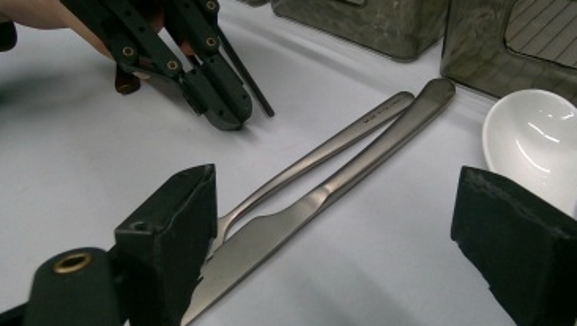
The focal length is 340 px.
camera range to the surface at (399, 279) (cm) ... 13.6
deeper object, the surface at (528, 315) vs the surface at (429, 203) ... surface at (429, 203)
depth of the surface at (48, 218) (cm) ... 20.0
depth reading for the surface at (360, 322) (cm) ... 12.9
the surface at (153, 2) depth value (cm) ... 20.2
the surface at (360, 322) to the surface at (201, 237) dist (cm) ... 7.9
